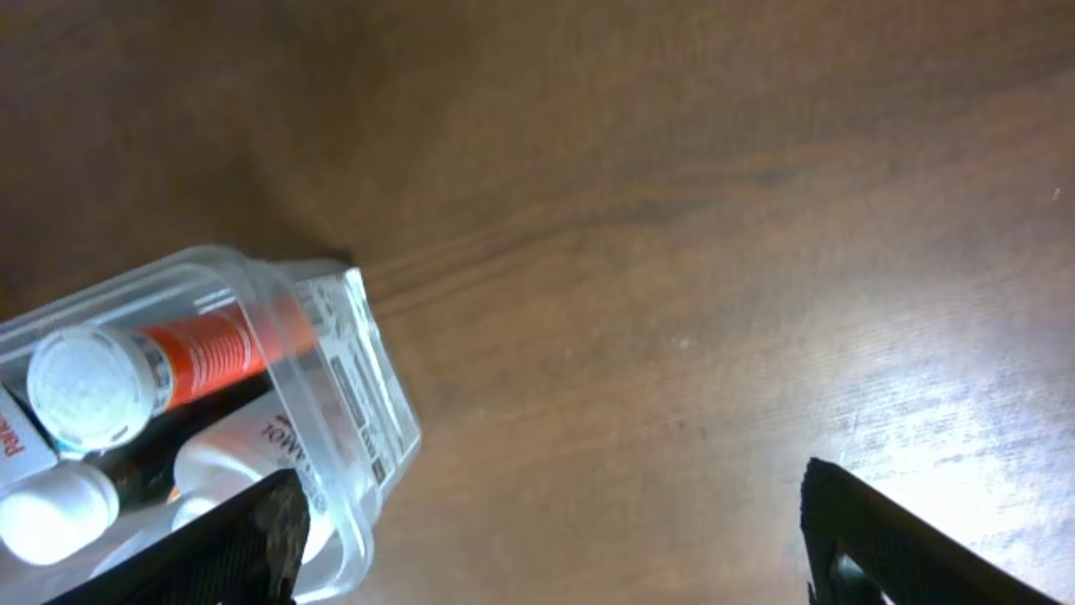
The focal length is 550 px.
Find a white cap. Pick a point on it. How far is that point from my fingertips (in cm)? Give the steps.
Where the fingertips would meet: at (531, 500), depth ~ 9.5 cm
White cap: at (61, 506), depth ~ 18.7 cm
Ahead = object depth - fingertip depth = 18.7 - 9.5 = 9.2 cm
Right of the fingertips ~ -16.3 cm
Down from the fingertips ~ 3.7 cm
Total distance = sqrt(ahead**2 + right**2 + down**2) = sqrt(9.2**2 + (-16.3)**2 + 3.7**2) = 19.1 cm
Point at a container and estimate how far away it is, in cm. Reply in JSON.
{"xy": [353, 420], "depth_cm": 21.6}
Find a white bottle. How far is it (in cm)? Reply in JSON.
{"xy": [247, 446], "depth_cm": 19.8}
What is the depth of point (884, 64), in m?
0.232
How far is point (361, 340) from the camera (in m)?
0.248
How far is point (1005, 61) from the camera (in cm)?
22.6
